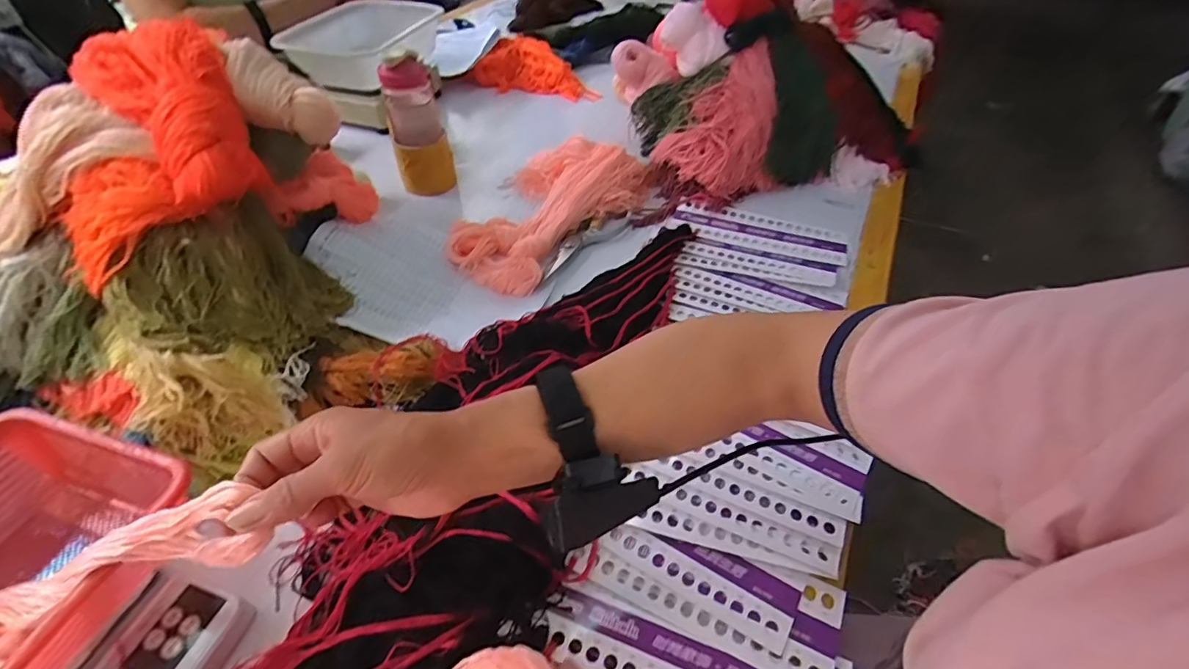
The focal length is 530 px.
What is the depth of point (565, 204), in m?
0.734
